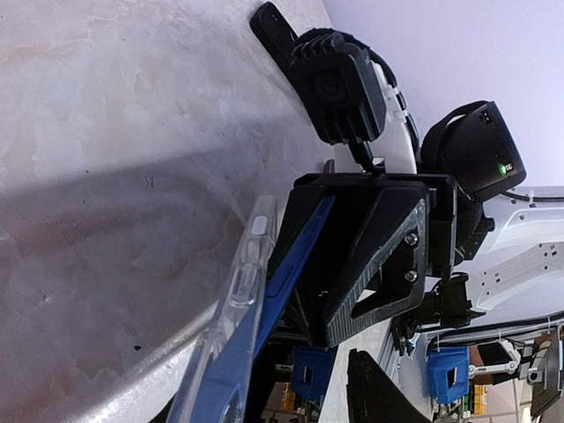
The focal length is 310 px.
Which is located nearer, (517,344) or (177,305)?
(177,305)

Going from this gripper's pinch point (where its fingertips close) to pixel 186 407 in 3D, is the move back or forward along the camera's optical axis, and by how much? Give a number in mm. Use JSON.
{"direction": "back", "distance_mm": 33}

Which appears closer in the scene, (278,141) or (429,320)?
(278,141)

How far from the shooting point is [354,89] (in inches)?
5.06

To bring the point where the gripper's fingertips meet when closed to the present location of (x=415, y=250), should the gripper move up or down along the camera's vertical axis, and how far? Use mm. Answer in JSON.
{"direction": "up", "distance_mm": 32}

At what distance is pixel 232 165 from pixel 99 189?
10.1 centimetres

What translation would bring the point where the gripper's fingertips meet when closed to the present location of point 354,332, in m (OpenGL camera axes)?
(0.028, 0.001, -0.026)

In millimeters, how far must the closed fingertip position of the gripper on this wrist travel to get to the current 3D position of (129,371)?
76

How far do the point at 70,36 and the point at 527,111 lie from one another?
0.75 m

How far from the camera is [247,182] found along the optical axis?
0.22 metres

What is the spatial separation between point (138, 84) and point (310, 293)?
0.466 ft

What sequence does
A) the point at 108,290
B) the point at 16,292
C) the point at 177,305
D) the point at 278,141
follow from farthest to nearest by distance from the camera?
1. the point at 278,141
2. the point at 177,305
3. the point at 108,290
4. the point at 16,292

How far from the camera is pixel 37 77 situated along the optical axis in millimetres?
100

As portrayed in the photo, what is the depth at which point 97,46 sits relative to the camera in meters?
0.13

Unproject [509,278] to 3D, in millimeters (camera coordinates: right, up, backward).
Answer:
(411, -119, -453)

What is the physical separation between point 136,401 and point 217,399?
0.09 metres

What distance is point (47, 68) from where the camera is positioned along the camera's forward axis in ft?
0.34

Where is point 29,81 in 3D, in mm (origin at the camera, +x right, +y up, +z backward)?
(-112, 58, -97)

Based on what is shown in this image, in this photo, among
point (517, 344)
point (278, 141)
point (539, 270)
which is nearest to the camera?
point (278, 141)

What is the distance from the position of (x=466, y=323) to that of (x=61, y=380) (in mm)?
559

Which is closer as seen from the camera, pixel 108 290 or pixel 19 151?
pixel 19 151

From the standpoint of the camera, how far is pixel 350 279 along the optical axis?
0.377ft

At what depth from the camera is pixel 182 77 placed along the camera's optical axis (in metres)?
0.18

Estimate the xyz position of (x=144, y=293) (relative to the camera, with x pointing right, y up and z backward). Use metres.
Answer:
(-0.065, -0.039, -0.134)

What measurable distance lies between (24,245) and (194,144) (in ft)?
0.38

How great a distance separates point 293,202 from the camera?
6.42 inches

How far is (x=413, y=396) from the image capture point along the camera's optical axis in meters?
0.55
